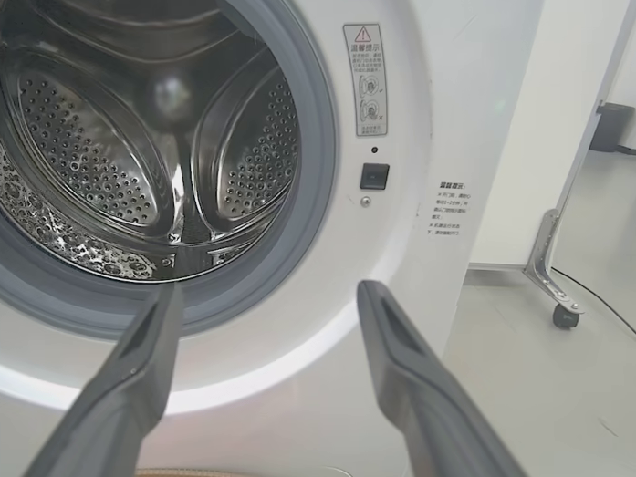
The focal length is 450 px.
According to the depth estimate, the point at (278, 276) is four hundred thirteen millimetres from the camera.
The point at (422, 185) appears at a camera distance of three hundred eighty-four millimetres.
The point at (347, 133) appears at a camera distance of three hundred sixty-eight millimetres.
